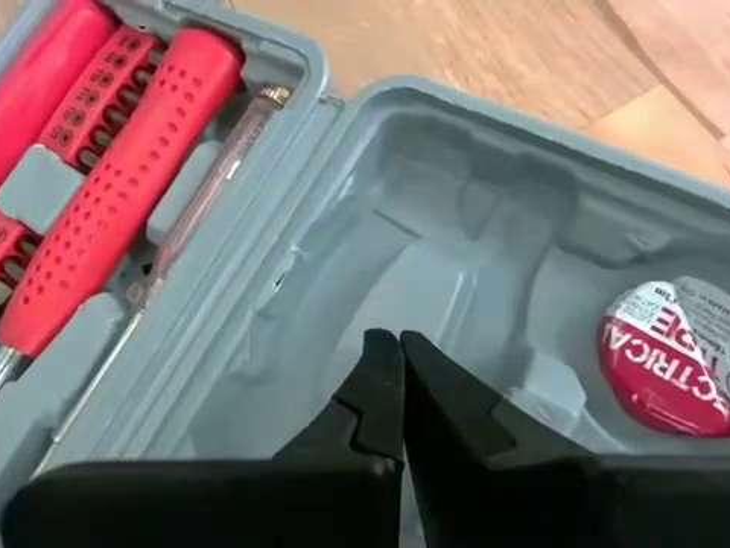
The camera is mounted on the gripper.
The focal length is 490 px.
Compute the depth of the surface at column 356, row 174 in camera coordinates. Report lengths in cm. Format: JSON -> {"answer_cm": 13.0}
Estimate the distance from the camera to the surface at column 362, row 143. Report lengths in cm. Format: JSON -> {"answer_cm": 12.7}
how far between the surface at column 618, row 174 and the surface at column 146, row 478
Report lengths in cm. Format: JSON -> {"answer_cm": 11.0}
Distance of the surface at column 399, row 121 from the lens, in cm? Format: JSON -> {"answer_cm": 12.9}
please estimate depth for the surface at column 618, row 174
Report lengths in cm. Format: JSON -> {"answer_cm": 11.0}
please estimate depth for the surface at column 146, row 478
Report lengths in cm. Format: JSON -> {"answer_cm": 3.4}
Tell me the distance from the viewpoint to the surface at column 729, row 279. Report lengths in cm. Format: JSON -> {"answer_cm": 10.9}
